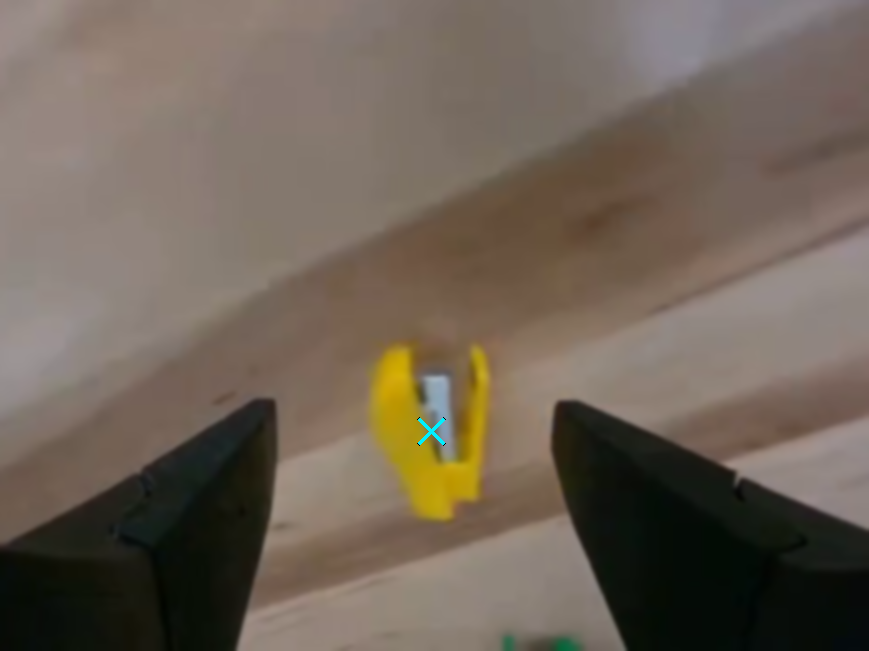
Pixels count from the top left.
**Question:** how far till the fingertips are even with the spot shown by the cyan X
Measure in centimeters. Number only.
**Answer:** 2.6

